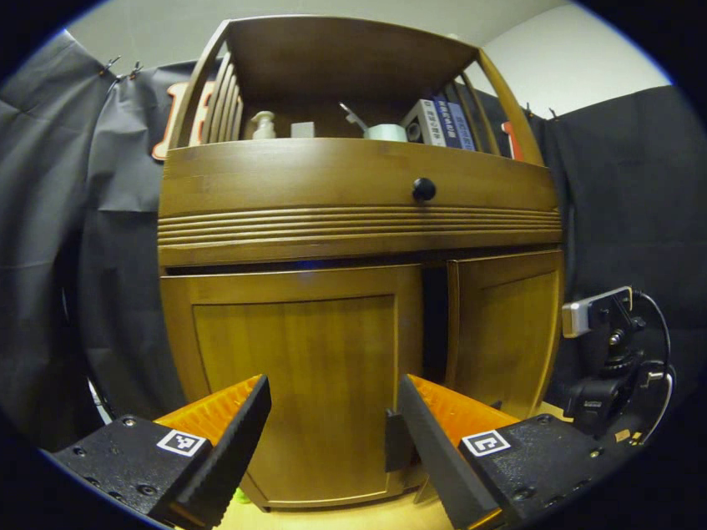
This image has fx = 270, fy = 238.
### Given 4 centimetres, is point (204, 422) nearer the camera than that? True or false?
False

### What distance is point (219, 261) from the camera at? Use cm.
About 21.1 centimetres

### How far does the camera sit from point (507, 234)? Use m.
About 0.282 metres

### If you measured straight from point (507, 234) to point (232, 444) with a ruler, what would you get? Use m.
About 0.333 metres

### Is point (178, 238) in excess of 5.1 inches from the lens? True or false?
True

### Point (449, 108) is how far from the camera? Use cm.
About 49.7 centimetres

